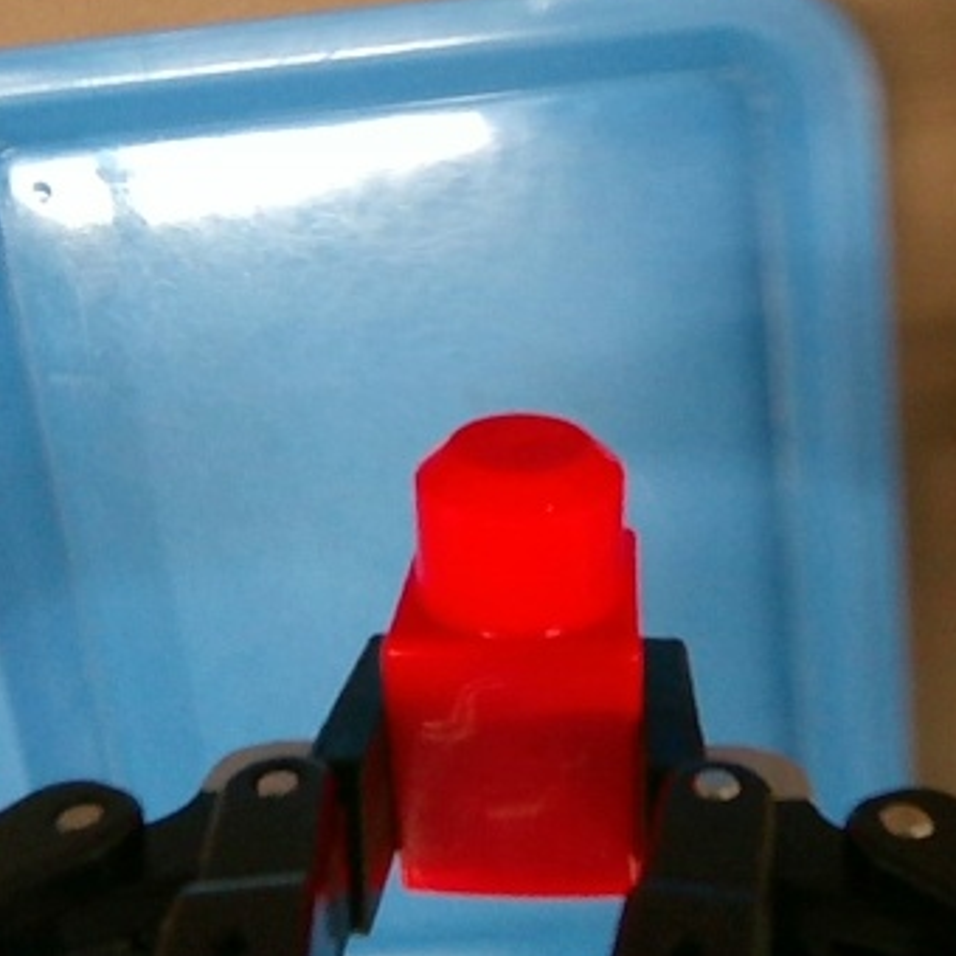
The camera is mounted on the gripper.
the red block at x=510, y=653 real width	3.1 cm
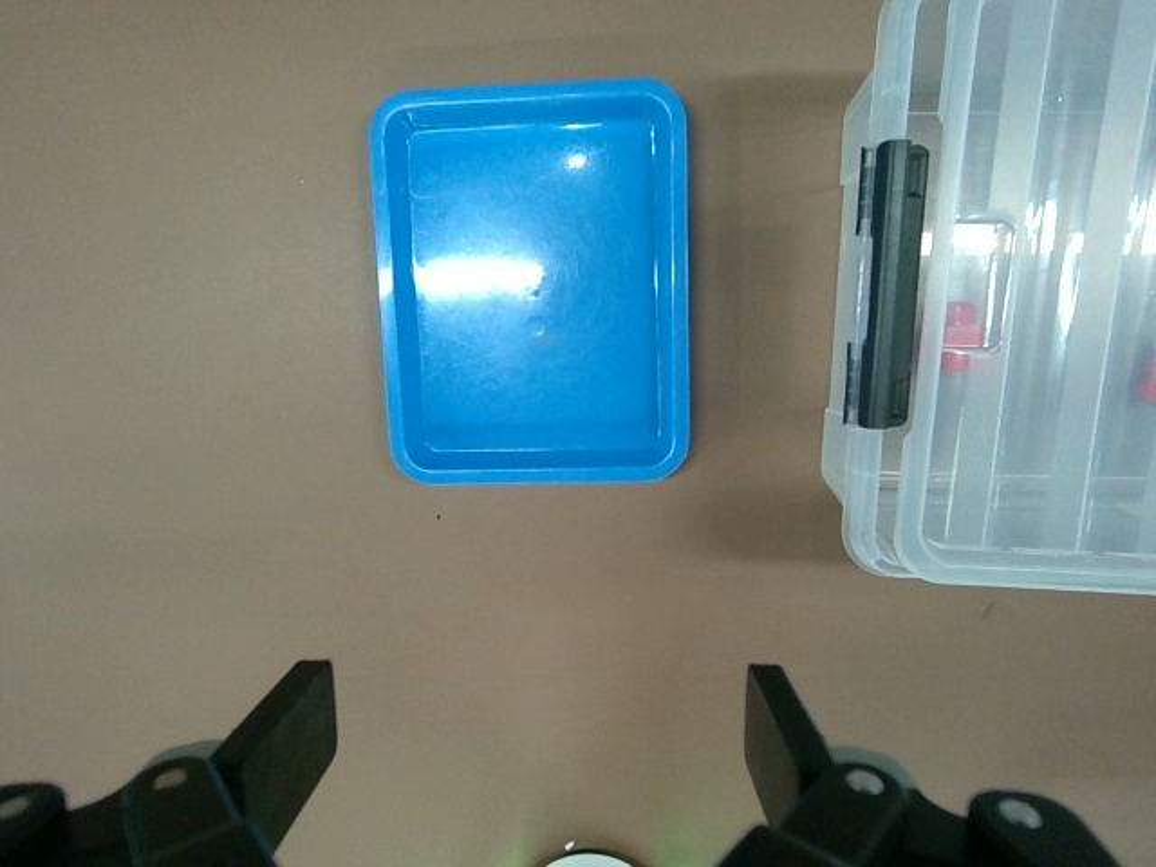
the blue tray at x=531, y=199 real width	26.2 cm
